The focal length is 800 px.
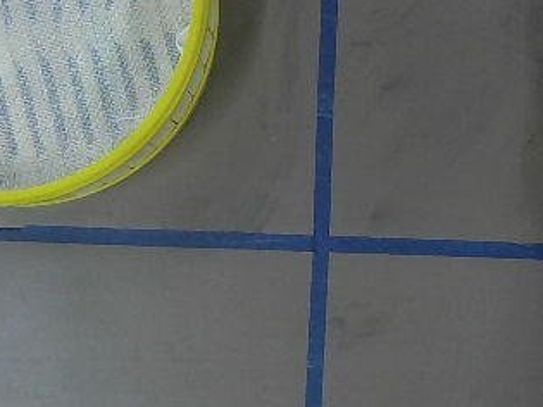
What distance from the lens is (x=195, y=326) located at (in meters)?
0.48

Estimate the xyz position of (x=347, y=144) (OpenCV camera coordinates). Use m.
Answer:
(0.045, -0.036, 0.476)

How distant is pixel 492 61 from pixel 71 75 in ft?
0.81

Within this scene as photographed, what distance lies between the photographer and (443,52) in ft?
1.56

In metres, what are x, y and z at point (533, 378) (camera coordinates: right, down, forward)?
(0.161, 0.107, 0.480)

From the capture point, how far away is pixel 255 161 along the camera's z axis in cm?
47.6

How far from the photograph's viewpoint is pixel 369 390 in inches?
18.84

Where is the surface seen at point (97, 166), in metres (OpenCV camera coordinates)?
(-0.089, -0.019, 0.411)

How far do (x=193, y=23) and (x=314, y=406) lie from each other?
23.4 cm

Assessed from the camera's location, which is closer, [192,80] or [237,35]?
[192,80]

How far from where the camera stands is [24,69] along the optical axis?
1.464ft

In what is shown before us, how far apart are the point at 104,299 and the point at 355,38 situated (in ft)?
0.71

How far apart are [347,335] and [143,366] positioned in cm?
12.3

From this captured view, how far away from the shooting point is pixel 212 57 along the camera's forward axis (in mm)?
464

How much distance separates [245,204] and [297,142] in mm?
48

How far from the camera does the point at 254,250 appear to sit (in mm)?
477

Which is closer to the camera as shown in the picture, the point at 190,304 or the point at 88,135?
the point at 88,135

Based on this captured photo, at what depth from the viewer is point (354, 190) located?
0.48 meters

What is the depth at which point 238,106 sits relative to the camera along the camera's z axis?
475 millimetres

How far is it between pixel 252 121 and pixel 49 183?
12.6 centimetres
